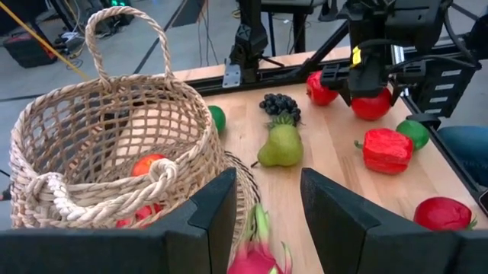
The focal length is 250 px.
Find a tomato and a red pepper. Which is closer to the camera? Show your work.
Tomato: at (370, 107), depth ≈ 51.3 cm
Red pepper: at (386, 147), depth ≈ 41.7 cm
Comparison: 41.7 < 51.3
Closer: red pepper
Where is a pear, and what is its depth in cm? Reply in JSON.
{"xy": [280, 152], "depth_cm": 46.4}
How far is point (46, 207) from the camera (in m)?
0.260
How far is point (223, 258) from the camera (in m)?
0.079
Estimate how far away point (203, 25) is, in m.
3.703
